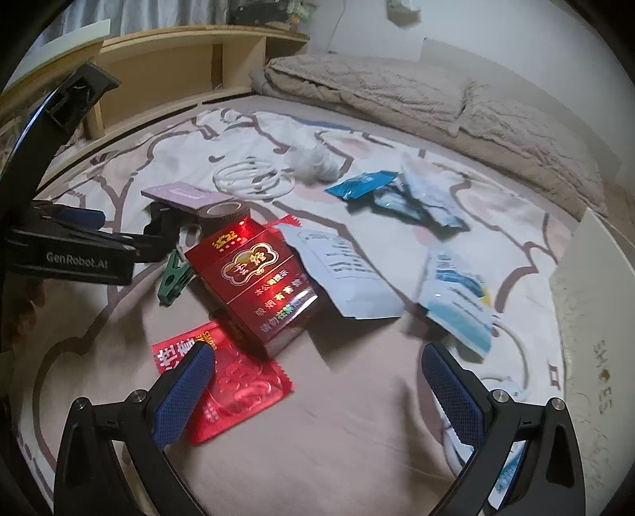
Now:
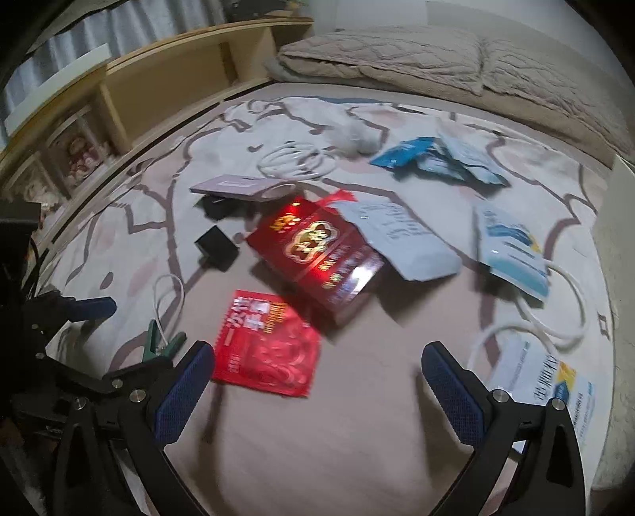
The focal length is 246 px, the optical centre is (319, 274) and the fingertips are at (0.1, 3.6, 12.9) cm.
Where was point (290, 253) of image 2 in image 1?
[227, 274]
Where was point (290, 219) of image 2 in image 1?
[232, 238]
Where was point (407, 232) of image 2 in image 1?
[350, 267]
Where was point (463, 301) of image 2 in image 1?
[401, 348]
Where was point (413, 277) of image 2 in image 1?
[351, 314]
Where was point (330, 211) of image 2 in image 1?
[274, 234]
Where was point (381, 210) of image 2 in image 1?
[326, 241]
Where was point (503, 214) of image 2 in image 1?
[457, 259]
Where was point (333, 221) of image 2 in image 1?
[275, 245]
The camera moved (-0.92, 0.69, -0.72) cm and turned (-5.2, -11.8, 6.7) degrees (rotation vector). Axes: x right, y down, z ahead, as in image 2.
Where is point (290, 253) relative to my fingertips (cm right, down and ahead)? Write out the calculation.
Same point in image 1: (227, 274)
Lens distortion: too large to triangulate
Depth ≈ 15.2 cm
Right of the camera = (x − centre x) × depth ÷ focal length = (290 − 319) × 15.2 ÷ 246 = -1.8 cm
Down from the camera = (y − centre y) × depth ÷ focal length = (253 − 274) × 15.2 ÷ 246 = -1.3 cm
From the fingertips = (right, down, depth) − fingertips = (-1.8, -1.3, 15.2) − (0.1, 3.6, 12.9) = (-1.9, -4.9, 2.3) cm
Between the fingers? no
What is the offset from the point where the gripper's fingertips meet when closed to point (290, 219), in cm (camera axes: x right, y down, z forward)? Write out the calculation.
Same point in image 1: (232, 238)
Lens distortion: too large to triangulate
Depth ≈ 16.8 cm
Right of the camera = (x − centre x) × depth ÷ focal length = (290 − 319) × 16.8 ÷ 246 = -2.0 cm
Down from the camera = (y − centre y) × depth ÷ focal length = (219 − 274) × 16.8 ÷ 246 = -3.8 cm
From the fingertips = (right, down, depth) − fingertips = (-2.0, -3.8, 16.8) − (0.1, 3.6, 12.9) = (-2.1, -7.4, 3.9) cm
Between the fingers? no
